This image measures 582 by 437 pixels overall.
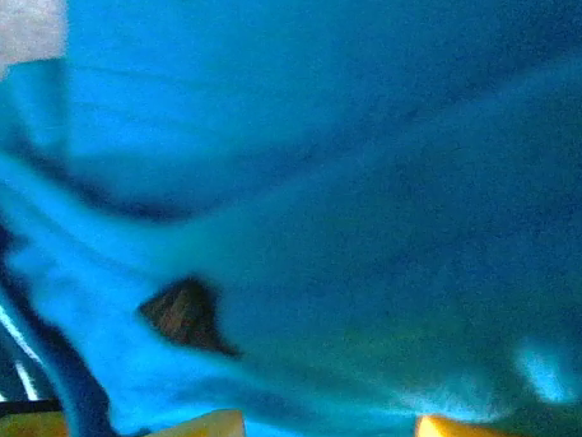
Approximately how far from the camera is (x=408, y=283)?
7.5cm

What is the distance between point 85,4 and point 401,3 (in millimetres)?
74

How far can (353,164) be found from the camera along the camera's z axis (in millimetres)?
78

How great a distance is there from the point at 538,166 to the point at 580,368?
26 millimetres

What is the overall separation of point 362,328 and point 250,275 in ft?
0.09

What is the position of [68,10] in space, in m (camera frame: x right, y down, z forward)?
(-0.049, -0.045, 0.115)

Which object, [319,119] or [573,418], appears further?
[319,119]

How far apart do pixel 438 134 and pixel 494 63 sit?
0.01m

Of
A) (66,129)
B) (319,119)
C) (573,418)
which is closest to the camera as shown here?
(573,418)

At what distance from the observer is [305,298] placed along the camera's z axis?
89mm

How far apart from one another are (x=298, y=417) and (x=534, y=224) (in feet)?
0.20

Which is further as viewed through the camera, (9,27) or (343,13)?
(9,27)

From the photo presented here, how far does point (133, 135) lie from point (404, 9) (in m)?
0.07

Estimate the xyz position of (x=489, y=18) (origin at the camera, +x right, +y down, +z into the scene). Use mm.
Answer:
(25, -26, 63)

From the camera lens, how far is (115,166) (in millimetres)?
121

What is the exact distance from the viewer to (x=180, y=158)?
107mm

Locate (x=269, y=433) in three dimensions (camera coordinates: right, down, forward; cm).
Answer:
(-0.5, 4.6, 10.4)

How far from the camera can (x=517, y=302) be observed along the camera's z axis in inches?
2.48

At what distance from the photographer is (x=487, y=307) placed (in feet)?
0.22

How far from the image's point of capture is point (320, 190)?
0.08 m

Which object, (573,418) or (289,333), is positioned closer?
(573,418)

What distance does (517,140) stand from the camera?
61 millimetres

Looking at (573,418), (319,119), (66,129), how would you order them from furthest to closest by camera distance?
(66,129), (319,119), (573,418)
